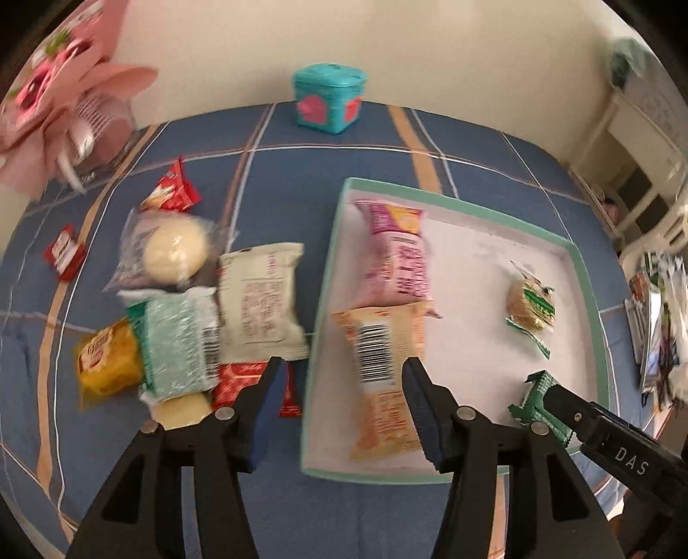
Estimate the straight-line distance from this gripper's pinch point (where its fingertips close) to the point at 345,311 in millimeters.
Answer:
39

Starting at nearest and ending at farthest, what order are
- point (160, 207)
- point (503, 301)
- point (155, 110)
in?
point (160, 207)
point (503, 301)
point (155, 110)

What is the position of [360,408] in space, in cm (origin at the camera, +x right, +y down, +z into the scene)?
(1.2, 7.4, 16.1)

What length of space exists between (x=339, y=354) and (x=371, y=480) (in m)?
0.086

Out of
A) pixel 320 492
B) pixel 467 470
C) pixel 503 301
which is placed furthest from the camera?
pixel 503 301

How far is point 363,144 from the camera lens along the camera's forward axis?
29.3 cm

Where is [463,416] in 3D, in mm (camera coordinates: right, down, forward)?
(38, 38, 71)

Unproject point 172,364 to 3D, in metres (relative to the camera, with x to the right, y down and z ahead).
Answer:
(-0.095, 0.039, 0.122)

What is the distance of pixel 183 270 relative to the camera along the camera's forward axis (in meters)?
0.166

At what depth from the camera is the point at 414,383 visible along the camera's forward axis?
0.095 meters

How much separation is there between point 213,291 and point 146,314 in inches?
2.19

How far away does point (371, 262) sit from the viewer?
18.3 cm

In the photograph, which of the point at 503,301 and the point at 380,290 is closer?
the point at 380,290

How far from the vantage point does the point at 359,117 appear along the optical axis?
333mm

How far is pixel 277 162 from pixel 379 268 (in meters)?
0.185

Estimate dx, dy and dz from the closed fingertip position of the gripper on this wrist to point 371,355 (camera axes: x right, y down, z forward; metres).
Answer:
(0.016, -0.002, 0.012)

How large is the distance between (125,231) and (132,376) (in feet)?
0.404

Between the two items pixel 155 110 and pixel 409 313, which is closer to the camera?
pixel 409 313

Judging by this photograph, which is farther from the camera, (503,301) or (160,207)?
(503,301)

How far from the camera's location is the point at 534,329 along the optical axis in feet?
0.605

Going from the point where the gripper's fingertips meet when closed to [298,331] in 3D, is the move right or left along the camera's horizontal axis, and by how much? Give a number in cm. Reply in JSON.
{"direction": "left", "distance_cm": 2.8}

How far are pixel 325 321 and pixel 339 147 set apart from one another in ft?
0.738

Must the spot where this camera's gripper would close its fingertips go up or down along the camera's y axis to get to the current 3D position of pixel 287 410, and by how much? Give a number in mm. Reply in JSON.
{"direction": "down", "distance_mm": 41}

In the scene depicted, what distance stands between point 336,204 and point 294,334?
13.7 cm

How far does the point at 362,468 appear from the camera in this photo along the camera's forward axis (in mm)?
147

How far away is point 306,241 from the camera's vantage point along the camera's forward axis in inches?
8.69

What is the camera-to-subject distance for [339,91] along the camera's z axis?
0.245 meters
